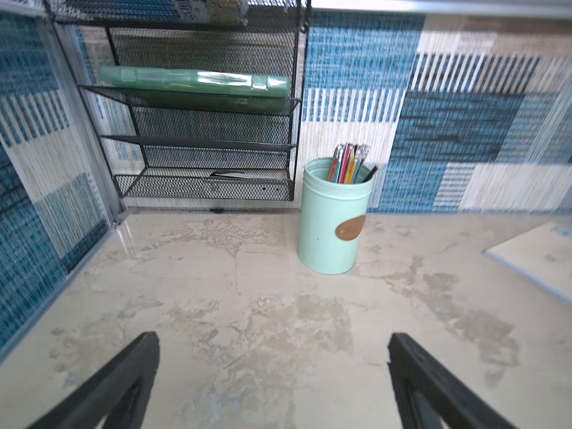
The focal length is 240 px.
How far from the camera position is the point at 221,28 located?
39.8 cm

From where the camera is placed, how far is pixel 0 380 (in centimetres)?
25.5

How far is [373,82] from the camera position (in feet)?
1.55

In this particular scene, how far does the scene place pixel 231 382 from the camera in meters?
0.27

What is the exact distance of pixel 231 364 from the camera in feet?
0.93

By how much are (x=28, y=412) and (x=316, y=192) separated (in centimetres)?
39.0

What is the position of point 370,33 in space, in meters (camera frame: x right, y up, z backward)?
(0.151, 0.307, -0.433)

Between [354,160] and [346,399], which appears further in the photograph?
[354,160]

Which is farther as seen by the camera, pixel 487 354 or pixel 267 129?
pixel 267 129

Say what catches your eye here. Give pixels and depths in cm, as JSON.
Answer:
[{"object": "mint-green pen cup", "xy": [332, 223], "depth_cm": 35.8}]

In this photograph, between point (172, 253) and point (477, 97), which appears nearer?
point (172, 253)

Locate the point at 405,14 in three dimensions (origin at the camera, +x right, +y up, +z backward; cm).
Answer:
(20.9, 33.0, -42.2)

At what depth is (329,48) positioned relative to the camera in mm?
441

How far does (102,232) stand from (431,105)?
740 millimetres

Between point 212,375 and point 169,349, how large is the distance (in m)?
0.07

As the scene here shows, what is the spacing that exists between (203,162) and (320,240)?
1.055 feet

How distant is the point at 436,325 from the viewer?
1.115 ft

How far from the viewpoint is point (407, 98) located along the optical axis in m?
0.49
